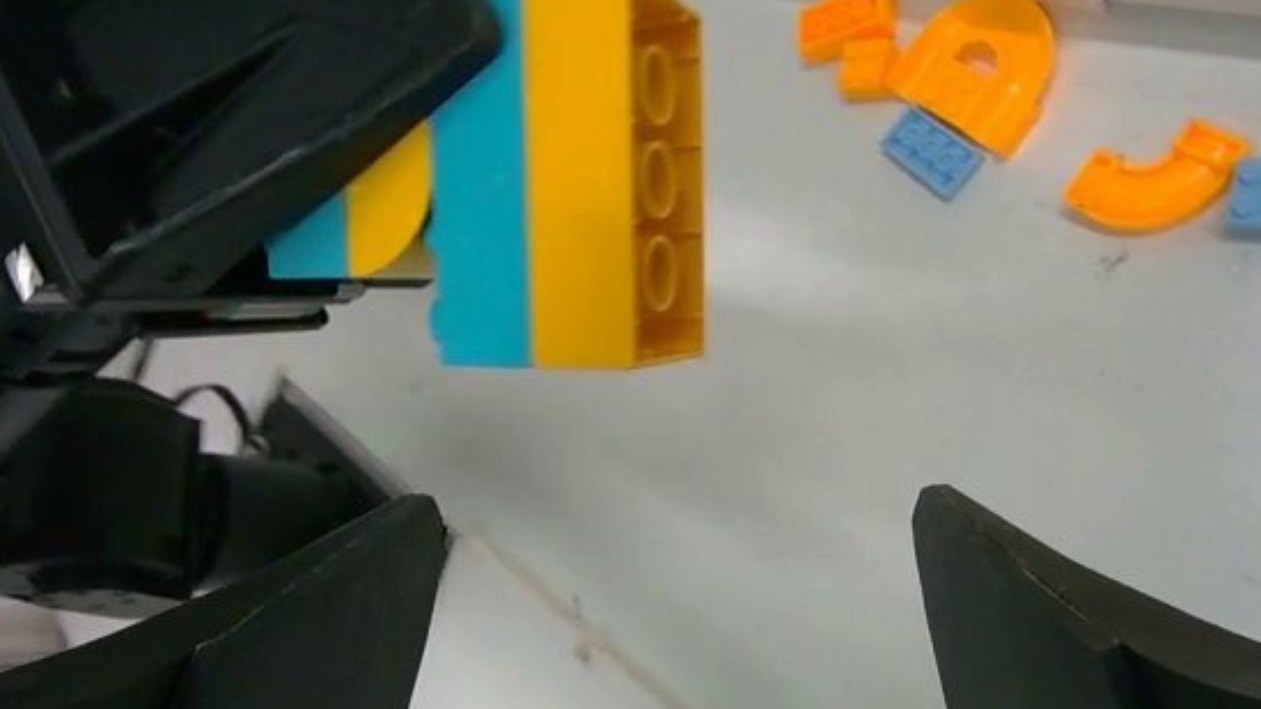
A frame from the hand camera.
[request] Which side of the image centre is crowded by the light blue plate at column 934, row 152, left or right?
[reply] Right.
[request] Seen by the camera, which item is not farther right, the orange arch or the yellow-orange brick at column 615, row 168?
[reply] The yellow-orange brick.
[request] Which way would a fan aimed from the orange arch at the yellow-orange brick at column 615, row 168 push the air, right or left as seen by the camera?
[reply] Left.
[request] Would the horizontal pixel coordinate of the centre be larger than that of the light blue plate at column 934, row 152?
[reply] No.
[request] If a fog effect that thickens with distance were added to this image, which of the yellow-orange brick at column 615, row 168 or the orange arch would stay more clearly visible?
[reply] The yellow-orange brick.
